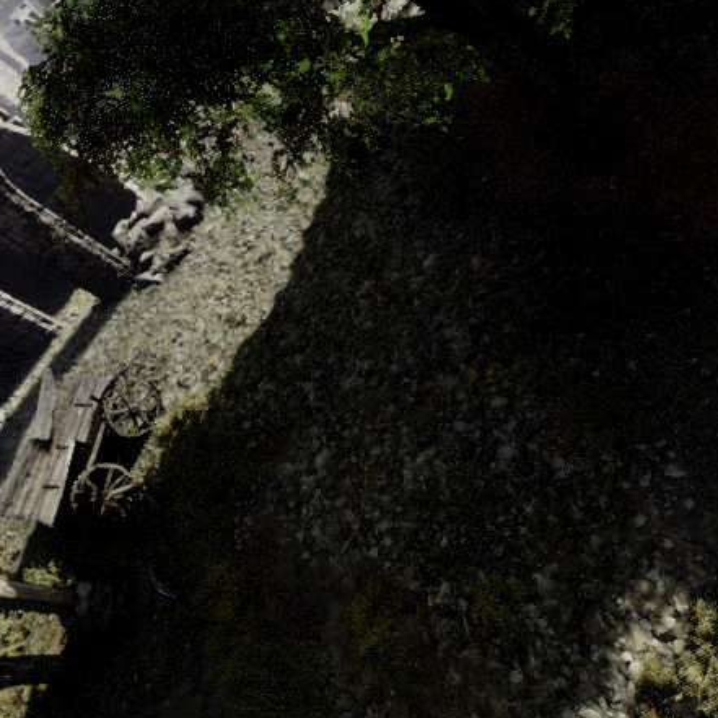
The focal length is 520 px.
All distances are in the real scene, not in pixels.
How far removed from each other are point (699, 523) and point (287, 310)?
7911 millimetres

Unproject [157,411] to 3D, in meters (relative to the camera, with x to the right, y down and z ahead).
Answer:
(-4.24, 1.11, 11.35)

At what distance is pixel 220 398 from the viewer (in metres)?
10.6

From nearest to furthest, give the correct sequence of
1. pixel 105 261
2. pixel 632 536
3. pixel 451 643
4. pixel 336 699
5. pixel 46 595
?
1. pixel 632 536
2. pixel 451 643
3. pixel 336 699
4. pixel 46 595
5. pixel 105 261

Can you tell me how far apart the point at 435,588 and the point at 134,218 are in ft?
42.8

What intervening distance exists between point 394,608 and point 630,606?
9.07 feet

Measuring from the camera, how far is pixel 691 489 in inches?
216

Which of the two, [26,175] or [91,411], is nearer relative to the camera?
[91,411]

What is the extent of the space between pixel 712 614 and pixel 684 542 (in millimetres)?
723

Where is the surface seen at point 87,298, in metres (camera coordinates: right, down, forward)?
(-7.68, -1.71, 15.36)

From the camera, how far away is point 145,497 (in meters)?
9.67

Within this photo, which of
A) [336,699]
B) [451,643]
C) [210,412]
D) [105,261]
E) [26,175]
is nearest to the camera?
[451,643]

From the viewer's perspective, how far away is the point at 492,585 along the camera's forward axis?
6124mm

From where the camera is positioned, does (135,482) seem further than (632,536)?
Yes

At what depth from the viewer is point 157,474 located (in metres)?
10.2

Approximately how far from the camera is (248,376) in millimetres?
10416

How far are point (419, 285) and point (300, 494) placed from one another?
13.3ft

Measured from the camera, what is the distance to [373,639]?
257 inches

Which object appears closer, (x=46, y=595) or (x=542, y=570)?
(x=542, y=570)

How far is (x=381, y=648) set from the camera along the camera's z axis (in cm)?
647

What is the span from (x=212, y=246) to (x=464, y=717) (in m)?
11.4

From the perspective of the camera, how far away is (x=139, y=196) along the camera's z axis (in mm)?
16173

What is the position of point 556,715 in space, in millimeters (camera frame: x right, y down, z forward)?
(2029, 3654, 5222)
